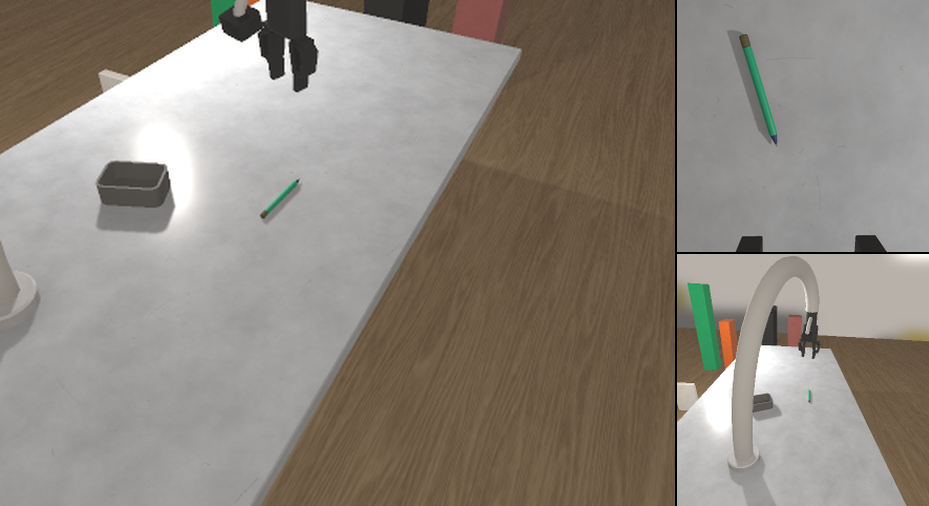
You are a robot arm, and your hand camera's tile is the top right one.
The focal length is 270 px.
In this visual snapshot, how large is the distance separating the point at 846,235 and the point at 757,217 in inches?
4.18

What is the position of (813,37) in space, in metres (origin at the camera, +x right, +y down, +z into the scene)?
(0.010, -0.085, 0.264)

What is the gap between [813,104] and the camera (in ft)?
0.919

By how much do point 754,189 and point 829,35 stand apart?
179 mm

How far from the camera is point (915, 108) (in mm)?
290

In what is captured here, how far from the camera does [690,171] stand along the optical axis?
288 millimetres

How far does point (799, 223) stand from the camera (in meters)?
0.314

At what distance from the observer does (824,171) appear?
0.300 metres

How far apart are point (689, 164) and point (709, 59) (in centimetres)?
11.1

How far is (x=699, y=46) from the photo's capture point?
25.7 centimetres

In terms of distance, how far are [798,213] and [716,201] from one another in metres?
0.093

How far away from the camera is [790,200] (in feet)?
1.002

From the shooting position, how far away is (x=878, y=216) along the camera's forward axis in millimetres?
319

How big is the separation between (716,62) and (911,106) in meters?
0.203

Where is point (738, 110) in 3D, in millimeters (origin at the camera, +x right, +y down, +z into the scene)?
(-65, -16, 275)

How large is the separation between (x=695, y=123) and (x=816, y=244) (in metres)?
0.194

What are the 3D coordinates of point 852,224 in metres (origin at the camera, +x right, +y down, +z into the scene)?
(0.058, 0.114, 0.319)

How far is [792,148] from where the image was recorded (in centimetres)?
29.0
